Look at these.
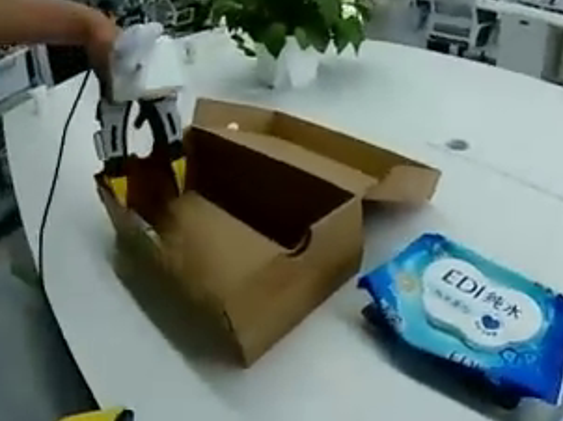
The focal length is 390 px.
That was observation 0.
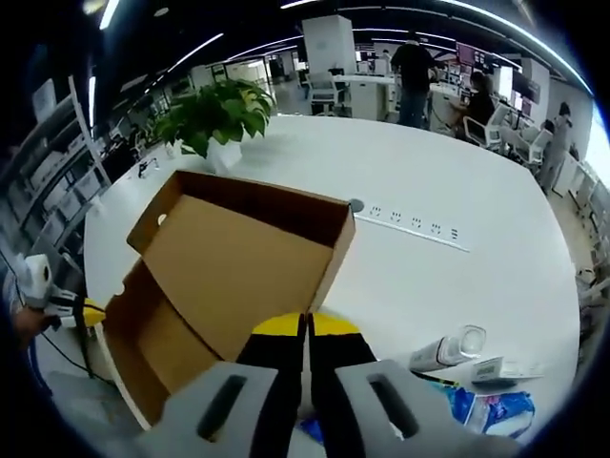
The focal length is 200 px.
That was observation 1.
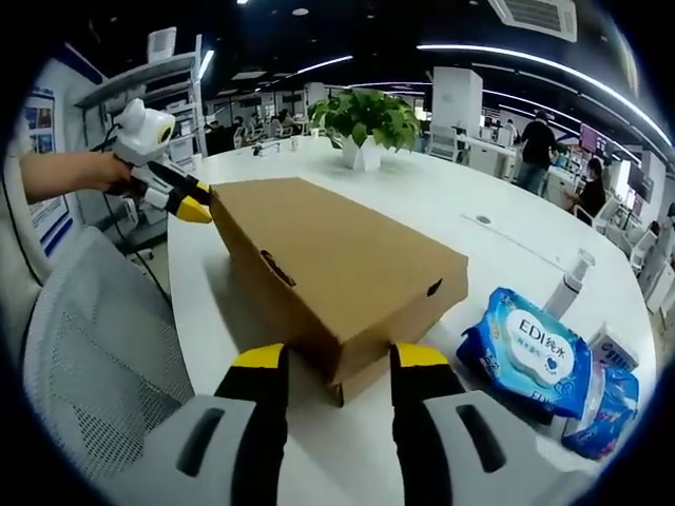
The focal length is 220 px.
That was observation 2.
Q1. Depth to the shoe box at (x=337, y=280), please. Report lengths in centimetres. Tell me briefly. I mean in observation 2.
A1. Maybe 11.9 centimeters.

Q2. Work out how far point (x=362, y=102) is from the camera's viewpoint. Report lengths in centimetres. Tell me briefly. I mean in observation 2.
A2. Estimated at 55.0 centimeters.

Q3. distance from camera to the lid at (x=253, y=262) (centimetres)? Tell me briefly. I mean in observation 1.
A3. Estimated at 18.9 centimeters.

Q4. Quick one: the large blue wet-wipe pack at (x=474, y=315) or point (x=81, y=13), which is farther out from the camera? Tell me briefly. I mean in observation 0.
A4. Looks like point (x=81, y=13).

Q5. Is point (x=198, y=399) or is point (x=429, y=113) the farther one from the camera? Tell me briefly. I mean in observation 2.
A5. Point (x=429, y=113), I'd say.

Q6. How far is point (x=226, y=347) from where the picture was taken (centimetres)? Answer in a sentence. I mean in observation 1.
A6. It's 13.9 centimeters away.

